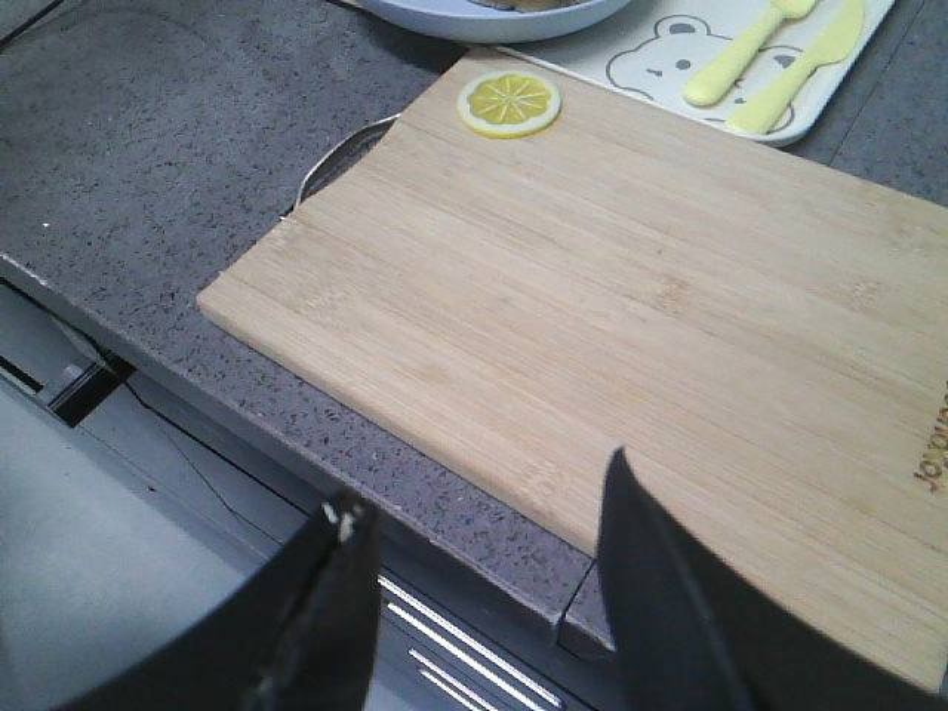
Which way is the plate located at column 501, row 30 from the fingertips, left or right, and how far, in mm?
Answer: Right: 13 millimetres
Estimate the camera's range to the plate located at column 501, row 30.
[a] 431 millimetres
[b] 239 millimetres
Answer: [a]
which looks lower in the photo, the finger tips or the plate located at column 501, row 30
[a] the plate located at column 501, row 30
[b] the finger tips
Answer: [b]
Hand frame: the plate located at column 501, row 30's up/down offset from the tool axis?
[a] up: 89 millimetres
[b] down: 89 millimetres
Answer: [a]
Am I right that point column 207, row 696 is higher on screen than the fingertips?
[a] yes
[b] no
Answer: [b]
